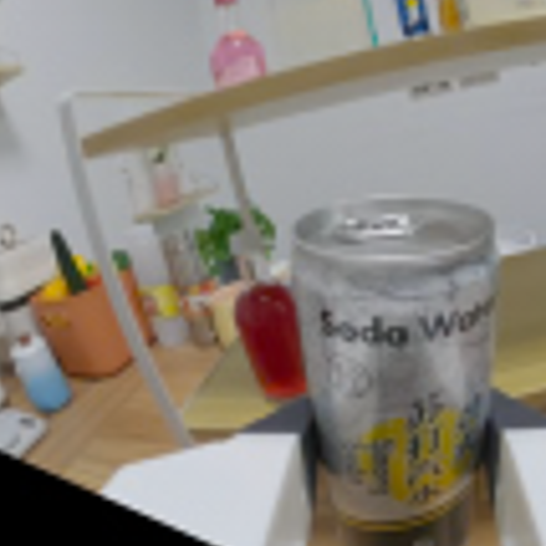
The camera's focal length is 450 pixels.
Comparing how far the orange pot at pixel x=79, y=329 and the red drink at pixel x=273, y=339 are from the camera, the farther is the orange pot.
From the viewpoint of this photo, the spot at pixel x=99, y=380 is 0.716 metres away.
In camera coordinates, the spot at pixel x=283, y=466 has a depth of 0.090 metres.
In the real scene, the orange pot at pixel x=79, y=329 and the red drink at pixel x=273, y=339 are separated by 0.550 metres, point to point.
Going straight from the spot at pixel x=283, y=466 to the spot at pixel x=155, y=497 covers 0.029 metres.
